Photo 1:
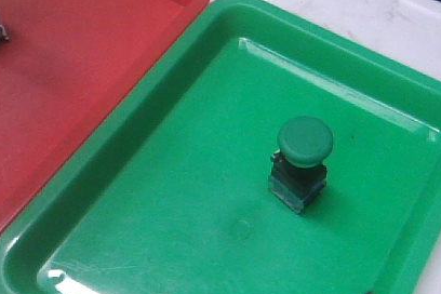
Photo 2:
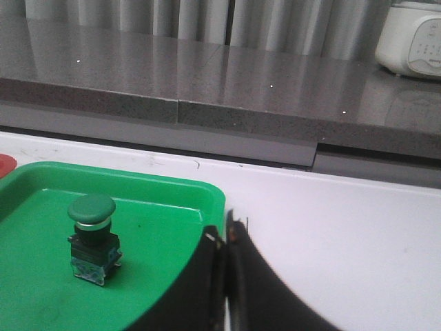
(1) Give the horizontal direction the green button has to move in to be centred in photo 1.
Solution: Left.
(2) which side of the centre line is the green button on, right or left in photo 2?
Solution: Left.
